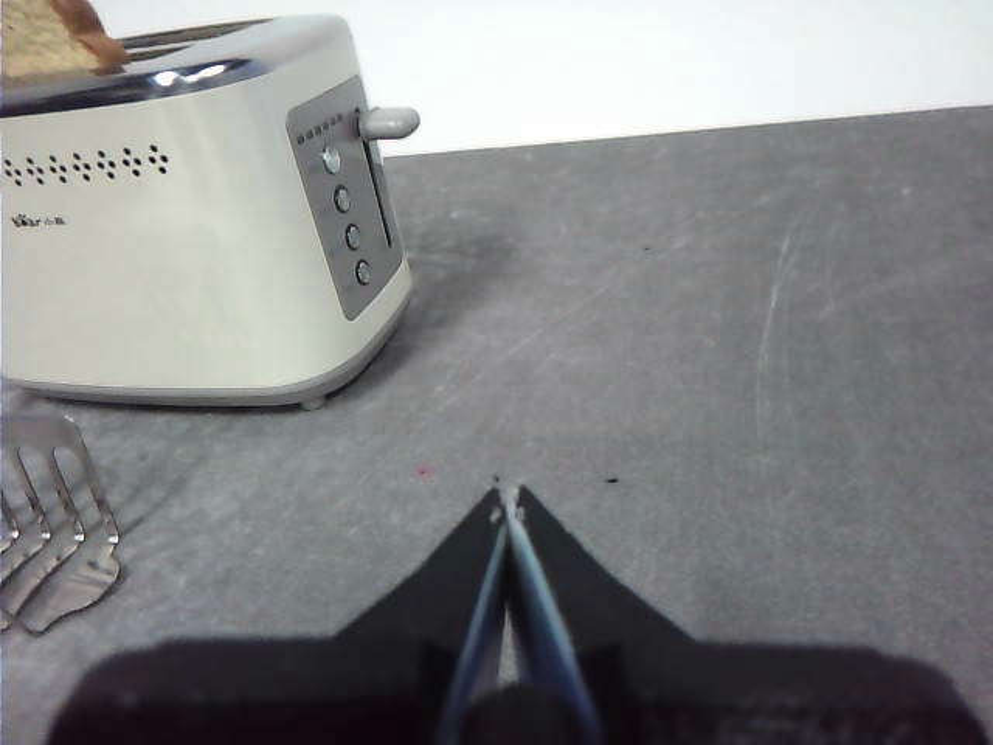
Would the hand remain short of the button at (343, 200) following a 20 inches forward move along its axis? No.
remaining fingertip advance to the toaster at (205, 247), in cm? 22.4
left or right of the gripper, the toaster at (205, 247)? left
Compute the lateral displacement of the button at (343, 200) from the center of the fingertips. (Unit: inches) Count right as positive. -3.4
